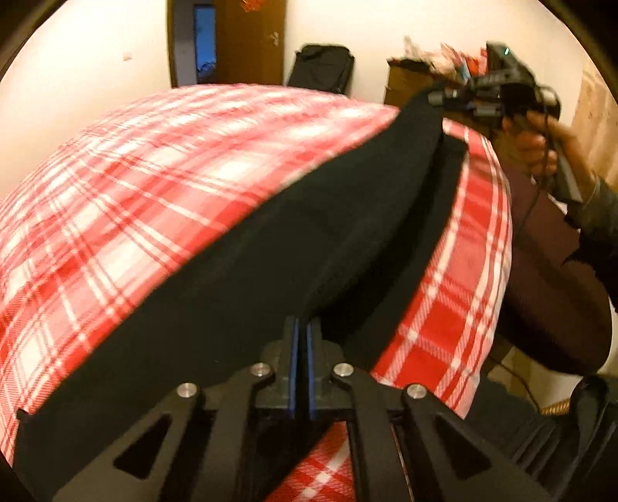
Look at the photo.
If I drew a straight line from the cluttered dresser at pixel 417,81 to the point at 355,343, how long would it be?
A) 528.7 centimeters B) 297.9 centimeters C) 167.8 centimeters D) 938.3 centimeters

C) 167.8 centimeters

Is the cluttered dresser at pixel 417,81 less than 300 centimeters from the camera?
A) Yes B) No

A) Yes

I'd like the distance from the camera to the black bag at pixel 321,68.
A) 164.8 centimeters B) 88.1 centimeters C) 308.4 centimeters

A) 164.8 centimeters

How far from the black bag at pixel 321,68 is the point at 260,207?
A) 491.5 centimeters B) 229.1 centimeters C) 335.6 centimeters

B) 229.1 centimeters

